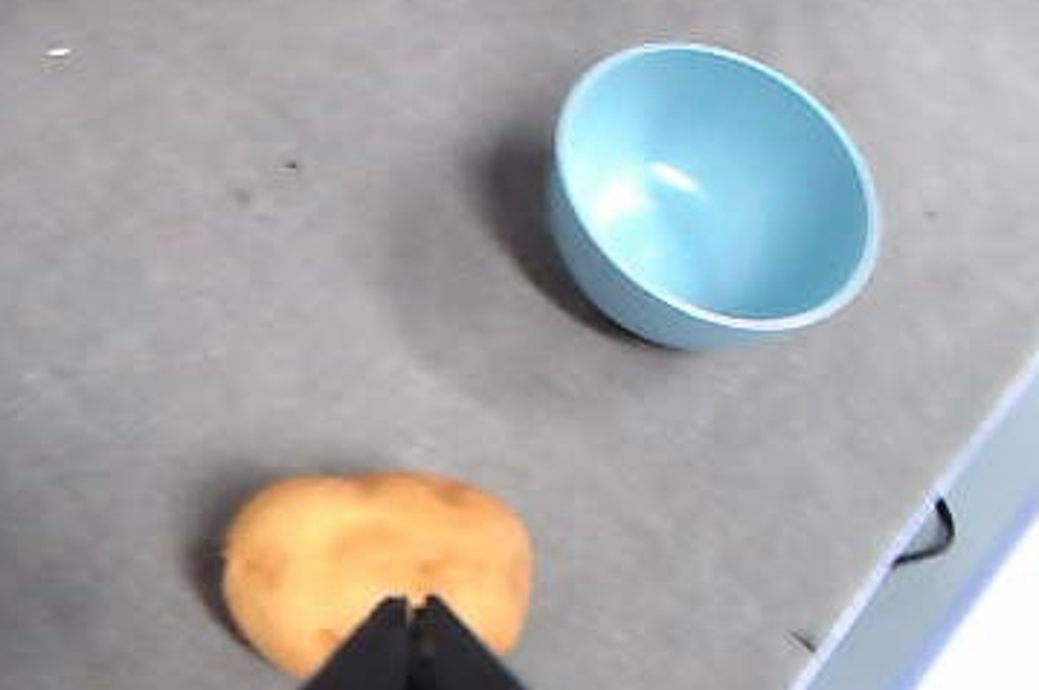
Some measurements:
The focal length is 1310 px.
Input: Width across the bowl seen at x=712, y=195, please. I need it in millimeters. Roughly is fine. Tell me briefly.
Output: My estimate is 120mm.
Input: Checking: how far is the bowl seen at x=712, y=195 from my camera right now, in millimeters? Roughly is fine. Tell me briefly.
Output: That's 520mm.
Input: How far does the bowl seen at x=712, y=195 sit from the potato seen at x=375, y=563, in millimeters? Roughly is fine. Tell me briefly.
Output: My estimate is 231mm.
